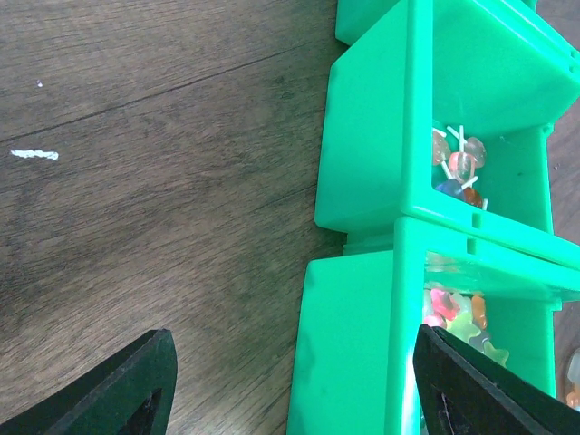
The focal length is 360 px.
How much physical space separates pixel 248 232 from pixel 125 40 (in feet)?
0.343

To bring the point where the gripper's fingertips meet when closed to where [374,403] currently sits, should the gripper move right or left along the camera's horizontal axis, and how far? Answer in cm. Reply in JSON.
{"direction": "right", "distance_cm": 2.8}

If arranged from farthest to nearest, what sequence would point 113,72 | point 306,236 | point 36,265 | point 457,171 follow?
1. point 457,171
2. point 306,236
3. point 113,72
4. point 36,265

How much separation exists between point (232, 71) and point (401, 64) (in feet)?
0.290

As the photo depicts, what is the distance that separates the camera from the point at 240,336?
165 millimetres

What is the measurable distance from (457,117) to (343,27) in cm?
10.2

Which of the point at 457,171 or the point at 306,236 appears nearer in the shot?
the point at 306,236

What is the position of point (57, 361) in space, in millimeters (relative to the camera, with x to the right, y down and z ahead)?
(-87, 52, 130)

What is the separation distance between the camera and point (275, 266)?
17.9 cm

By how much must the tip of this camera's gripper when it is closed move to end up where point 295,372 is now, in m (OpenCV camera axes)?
(0.000, 0.039, 0.076)

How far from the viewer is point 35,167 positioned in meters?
0.136

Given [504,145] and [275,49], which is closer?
[275,49]

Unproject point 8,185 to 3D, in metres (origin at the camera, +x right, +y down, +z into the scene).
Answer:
(-0.106, -0.013, 0.131)

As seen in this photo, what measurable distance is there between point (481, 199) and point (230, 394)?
8.32 inches

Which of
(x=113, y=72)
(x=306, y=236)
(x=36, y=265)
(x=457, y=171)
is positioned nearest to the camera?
(x=36, y=265)

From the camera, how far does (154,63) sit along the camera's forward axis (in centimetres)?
16.5

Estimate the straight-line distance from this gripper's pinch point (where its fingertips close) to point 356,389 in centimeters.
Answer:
5.3

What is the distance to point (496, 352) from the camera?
0.227m

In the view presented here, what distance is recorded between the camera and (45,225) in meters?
0.134

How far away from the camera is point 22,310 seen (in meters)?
0.127

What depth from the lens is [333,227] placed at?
184 millimetres

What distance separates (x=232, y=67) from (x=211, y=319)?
0.127 m

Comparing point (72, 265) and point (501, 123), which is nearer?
point (72, 265)

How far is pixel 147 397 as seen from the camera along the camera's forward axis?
0.213 feet

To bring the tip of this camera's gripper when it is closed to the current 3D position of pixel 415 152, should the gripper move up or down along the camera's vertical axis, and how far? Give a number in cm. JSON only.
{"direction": "up", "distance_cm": 5.8}

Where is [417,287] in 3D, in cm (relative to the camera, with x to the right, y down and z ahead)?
(4.1, 2.2, 11.6)

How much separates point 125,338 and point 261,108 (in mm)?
128
